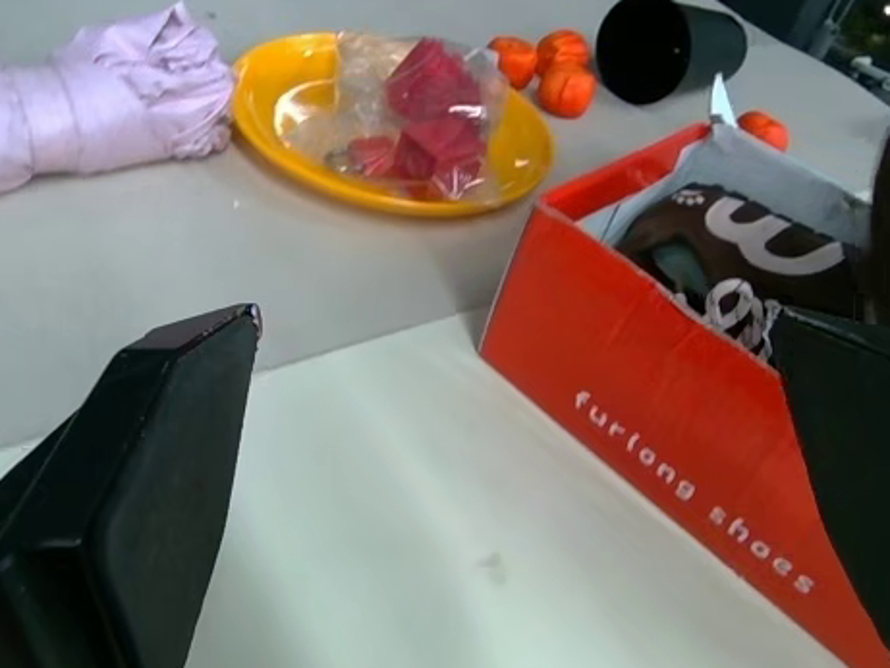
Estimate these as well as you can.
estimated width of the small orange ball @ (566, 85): 0.040 m
